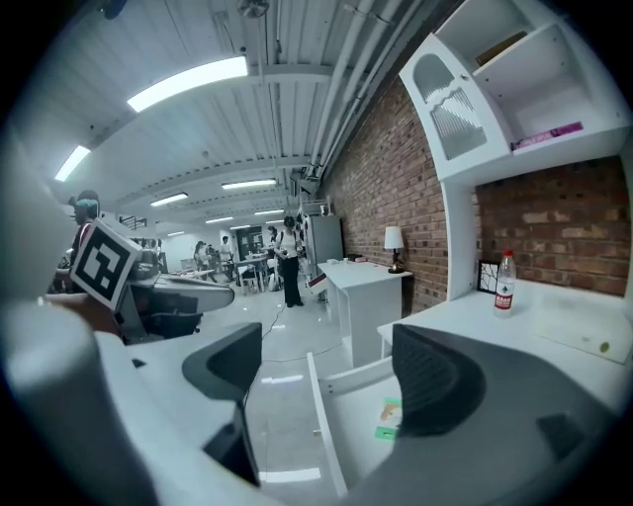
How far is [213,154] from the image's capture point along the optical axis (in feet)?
7.167

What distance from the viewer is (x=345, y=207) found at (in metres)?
2.429

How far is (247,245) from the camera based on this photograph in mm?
3818

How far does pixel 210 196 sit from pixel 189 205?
0.774m

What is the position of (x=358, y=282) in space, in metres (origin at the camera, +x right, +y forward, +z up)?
(0.284, 1.075, -0.230)

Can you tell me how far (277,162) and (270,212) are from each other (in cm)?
145.0

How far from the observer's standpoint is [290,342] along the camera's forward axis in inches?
60.36

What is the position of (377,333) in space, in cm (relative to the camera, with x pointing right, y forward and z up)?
(46.8, 108.9, -67.8)

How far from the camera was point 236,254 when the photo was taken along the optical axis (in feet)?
12.437

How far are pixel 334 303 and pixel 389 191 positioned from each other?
1.480 m

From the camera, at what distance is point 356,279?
3.819 feet

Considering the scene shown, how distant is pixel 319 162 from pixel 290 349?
302.5 centimetres

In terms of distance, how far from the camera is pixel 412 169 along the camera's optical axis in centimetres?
93.9

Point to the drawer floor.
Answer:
(360,440)

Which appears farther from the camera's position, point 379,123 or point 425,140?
point 379,123

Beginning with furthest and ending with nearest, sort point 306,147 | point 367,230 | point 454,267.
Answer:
point 306,147 > point 367,230 > point 454,267

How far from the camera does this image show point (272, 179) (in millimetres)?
3058
